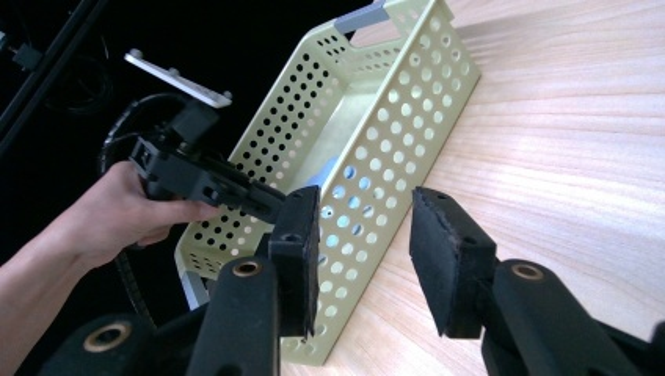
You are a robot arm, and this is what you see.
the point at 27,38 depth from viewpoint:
73.5 centimetres
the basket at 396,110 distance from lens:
23.4 centimetres
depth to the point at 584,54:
22.1 centimetres
